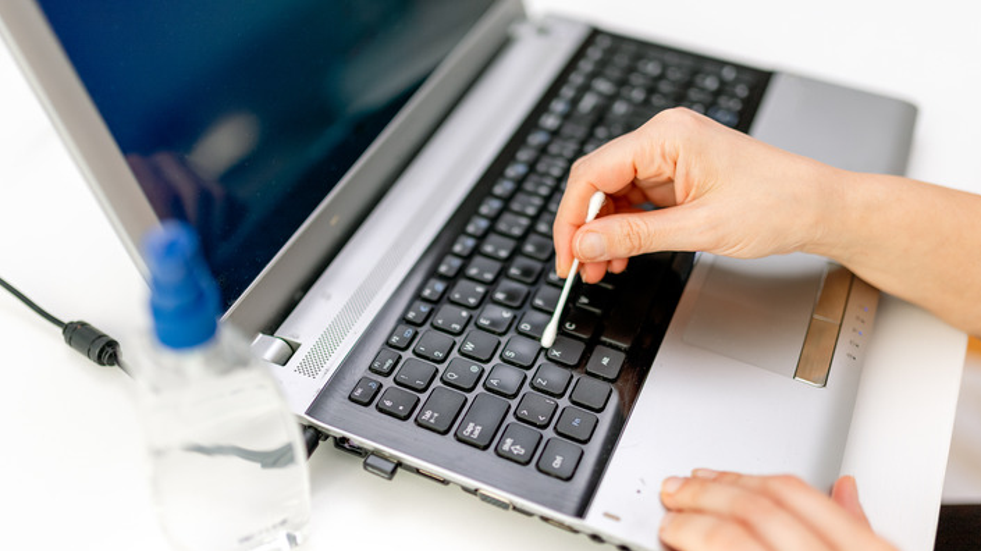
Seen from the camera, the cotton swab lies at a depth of four hundred seventy-four millimetres.
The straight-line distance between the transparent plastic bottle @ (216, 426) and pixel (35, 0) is one hundred seventy millimetres.
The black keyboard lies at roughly four hundred ninety-seven millimetres from the camera.
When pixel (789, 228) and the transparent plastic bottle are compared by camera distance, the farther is pixel (789, 228).
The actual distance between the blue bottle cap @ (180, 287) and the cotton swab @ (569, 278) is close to two hundred eight millimetres.
